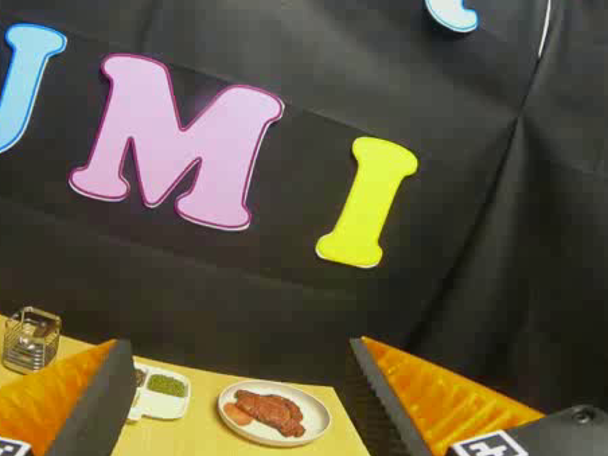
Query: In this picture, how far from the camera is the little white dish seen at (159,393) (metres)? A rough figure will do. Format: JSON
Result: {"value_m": 0.64}
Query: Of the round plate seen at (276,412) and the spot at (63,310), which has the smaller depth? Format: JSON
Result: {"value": "round plate seen at (276,412)"}
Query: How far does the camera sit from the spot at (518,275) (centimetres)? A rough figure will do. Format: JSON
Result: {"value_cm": 91}
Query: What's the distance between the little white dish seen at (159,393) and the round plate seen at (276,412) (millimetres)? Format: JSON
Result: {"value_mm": 191}
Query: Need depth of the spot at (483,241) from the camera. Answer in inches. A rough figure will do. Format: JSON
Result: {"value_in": 37}
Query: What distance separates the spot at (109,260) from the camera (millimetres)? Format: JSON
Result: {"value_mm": 773}
